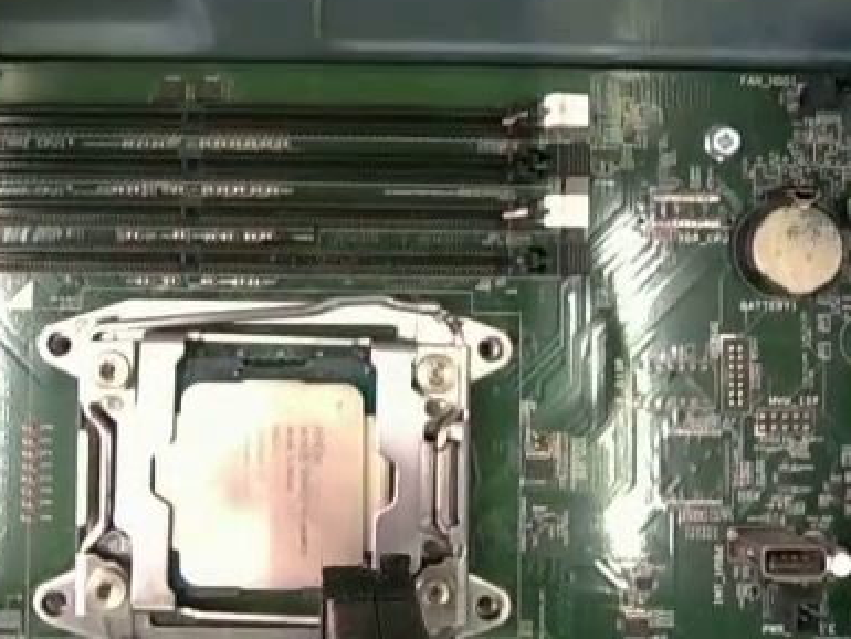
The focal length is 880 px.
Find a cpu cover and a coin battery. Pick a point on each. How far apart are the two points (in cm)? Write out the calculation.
Cpu cover: pixel (127, 461), depth ≈ 18.5 cm
Coin battery: pixel (790, 244), depth ≈ 18.9 cm
Offset in the image plane ≈ 15.0 cm
Depth offset = 18.9 − 18.5 = 0.4 cm
Total distance = √(offset in the image plane² + depth offset²) = √(15.0² + 0.4²) = 15.0 cm
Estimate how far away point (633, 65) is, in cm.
19.5
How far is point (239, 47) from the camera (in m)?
0.189
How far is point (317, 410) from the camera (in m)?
0.183
